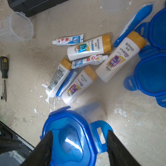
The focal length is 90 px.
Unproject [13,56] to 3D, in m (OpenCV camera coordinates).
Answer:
(-0.311, -0.112, 0.400)

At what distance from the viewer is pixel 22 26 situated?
315 mm

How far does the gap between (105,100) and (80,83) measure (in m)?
0.08

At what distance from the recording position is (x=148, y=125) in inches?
8.57

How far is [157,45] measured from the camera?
0.21m

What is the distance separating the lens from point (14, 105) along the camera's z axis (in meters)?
0.39

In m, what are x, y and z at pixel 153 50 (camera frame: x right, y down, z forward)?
(0.149, -0.065, 0.206)

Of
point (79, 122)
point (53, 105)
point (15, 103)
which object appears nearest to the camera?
point (79, 122)

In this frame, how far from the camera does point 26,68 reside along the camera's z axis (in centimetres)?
36.7

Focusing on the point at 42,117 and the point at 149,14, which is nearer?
the point at 149,14

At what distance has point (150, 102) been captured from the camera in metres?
0.22

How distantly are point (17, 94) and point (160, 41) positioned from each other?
494 mm

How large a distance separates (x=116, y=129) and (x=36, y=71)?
1.044ft

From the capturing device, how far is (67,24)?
298 mm

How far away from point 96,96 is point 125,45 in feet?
0.44

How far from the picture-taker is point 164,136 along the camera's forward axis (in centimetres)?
20.7

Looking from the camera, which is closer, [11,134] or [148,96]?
[148,96]

